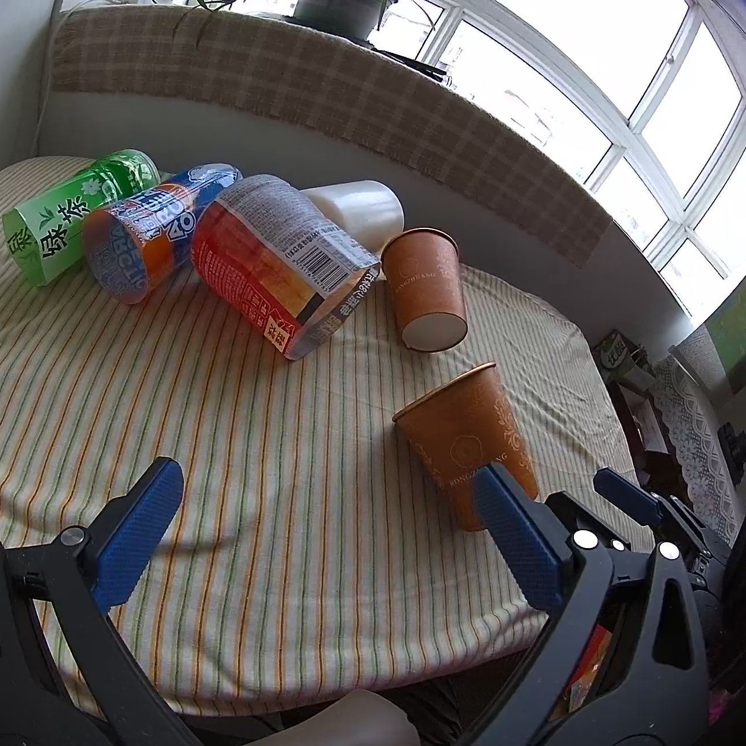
Horizontal centring check: should the green tea bottle near [76, 212] move left or right, with the camera held still?
Answer:
right
The white cup: which way does the orange soda bottle near [146, 241] have to move to get there, right or left?
Answer:
right
In the photo, is the orange soda bottle near [146, 241] further right or further left than the red-labelled bottle near [278, 258]?
Answer:
left
